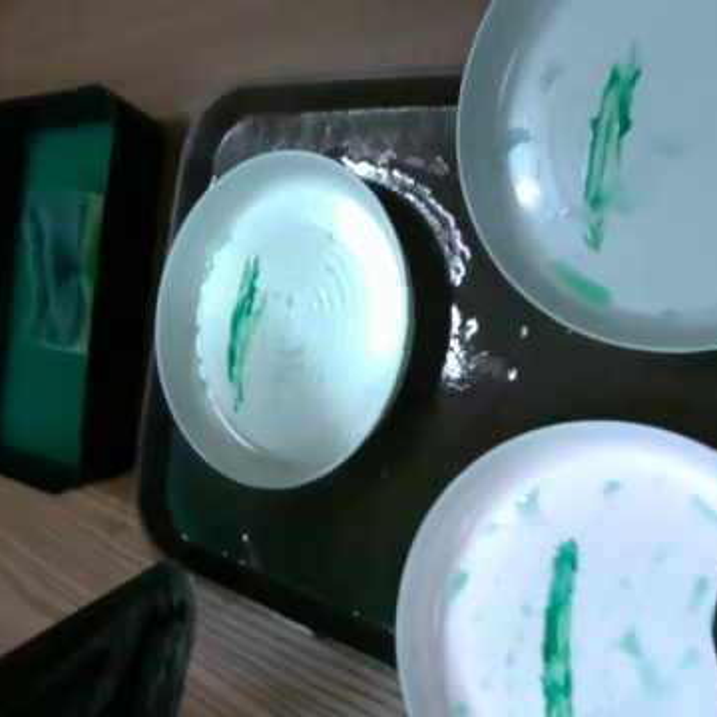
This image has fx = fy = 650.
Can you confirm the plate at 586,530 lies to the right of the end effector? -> Yes.
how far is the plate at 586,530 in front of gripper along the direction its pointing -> 151 mm.
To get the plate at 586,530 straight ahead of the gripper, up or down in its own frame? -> Down.
